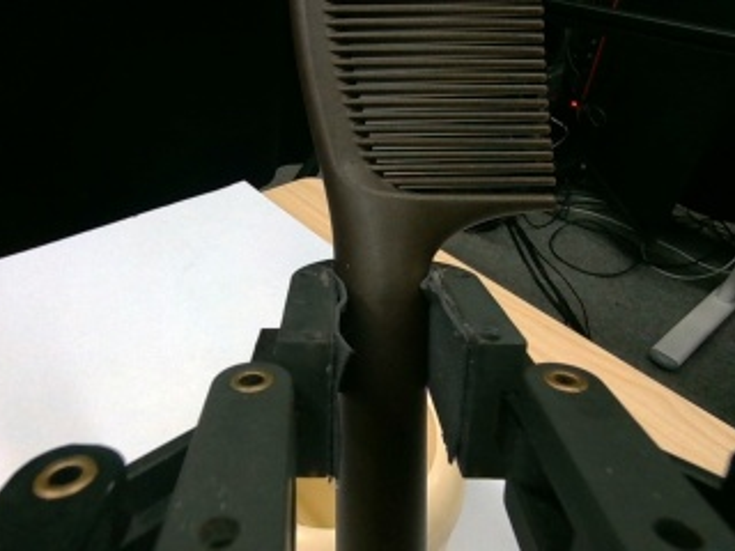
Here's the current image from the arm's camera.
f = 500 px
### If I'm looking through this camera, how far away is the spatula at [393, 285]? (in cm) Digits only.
9.6

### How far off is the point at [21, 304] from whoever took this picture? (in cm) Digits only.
35.9

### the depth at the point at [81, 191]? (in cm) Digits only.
71.9

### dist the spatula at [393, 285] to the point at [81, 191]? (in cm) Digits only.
76.9

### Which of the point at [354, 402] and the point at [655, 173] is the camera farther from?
point at [655, 173]

